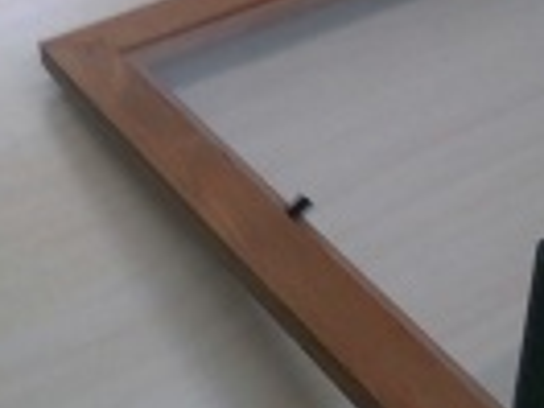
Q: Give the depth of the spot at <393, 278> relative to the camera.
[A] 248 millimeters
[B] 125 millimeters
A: [A]
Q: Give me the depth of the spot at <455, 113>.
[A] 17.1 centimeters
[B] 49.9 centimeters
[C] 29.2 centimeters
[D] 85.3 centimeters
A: [C]
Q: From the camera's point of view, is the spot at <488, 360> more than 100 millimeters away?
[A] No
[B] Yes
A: [B]
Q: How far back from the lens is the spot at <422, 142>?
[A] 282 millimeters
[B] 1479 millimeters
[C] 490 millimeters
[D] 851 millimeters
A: [A]
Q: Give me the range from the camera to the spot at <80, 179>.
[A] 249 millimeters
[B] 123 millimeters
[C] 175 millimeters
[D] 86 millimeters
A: [A]
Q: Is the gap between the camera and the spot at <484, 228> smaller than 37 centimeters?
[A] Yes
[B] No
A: [A]
